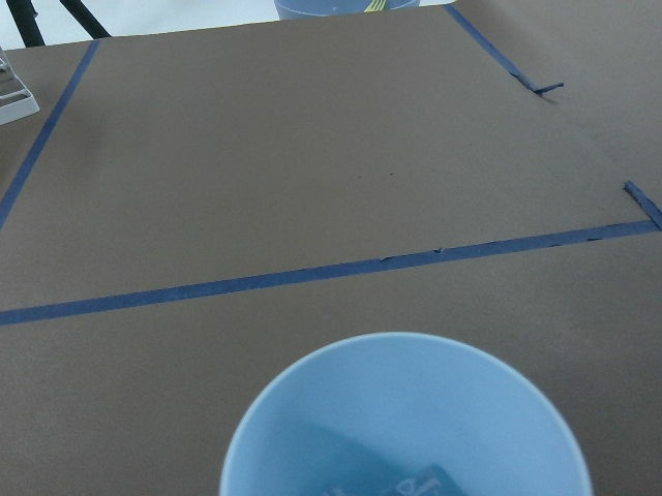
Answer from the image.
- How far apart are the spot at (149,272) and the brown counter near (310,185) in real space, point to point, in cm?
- 11.7 centimeters.
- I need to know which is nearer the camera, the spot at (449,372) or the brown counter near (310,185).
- The spot at (449,372).
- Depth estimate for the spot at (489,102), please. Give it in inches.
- 15.3 inches.
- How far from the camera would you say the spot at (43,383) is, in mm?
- 223 millimeters.
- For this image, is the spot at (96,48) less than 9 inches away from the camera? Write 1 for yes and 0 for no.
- 0
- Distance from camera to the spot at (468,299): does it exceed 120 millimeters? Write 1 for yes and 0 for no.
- 1
